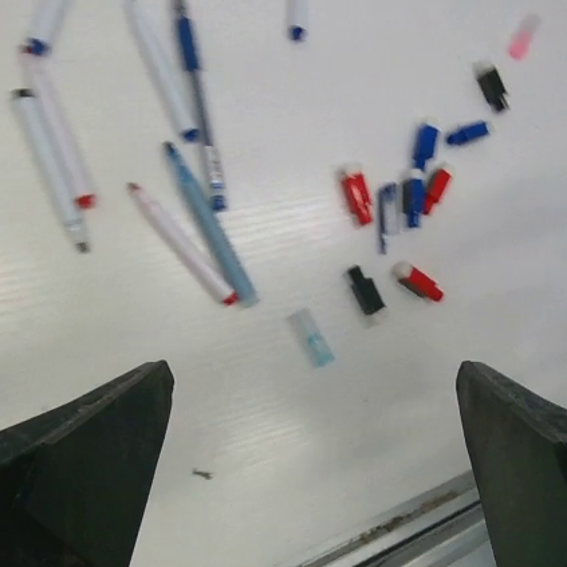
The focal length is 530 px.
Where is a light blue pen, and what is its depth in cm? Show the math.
Location: (192, 193)
Edge pixels: (165, 142), (251, 305)
Apparent span = sqrt((251 - 165)^2 + (305 - 142)^2) = 184 px
Physical span ≈ 10.6 cm
Depth = focal length * physical span / apparent span = 530 * 10.6 / 184 = 30.5 cm
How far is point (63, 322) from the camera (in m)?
0.278
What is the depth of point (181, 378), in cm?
30.3
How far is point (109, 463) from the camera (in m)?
0.110
